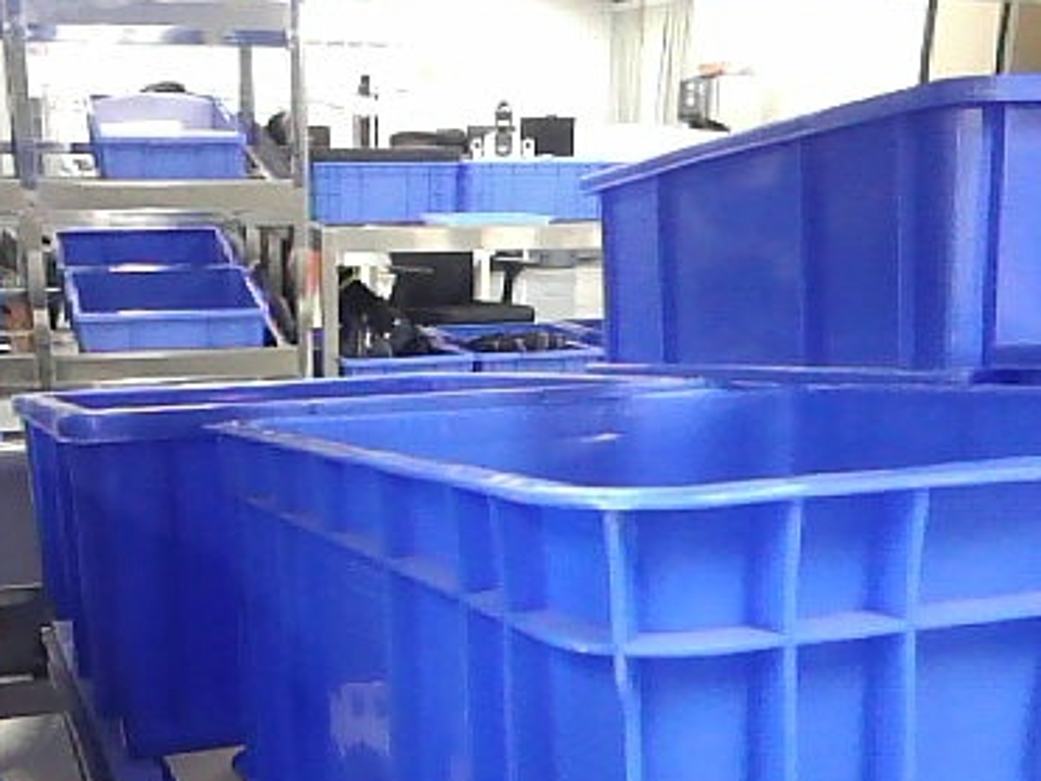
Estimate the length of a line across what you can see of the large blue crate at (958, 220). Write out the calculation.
Actual size ≈ 15.7 cm
Edge pixels: (945, 85), (973, 366)
Size in pixels = √((973 - 945)² + (366 - 85)²) = 282 px
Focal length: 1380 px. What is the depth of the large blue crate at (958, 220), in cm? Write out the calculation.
Depth = focal length × actual size / size in pixels = 1380 × 15.7 / 282 = 76.8 cm
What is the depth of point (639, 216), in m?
1.15
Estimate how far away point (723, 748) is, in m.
0.26
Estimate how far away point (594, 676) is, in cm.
25.5
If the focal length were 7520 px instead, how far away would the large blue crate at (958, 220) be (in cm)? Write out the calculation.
Depth = focal length × actual size / size in pixels = 7520 × 15.7 / 282 = 418.7 cm
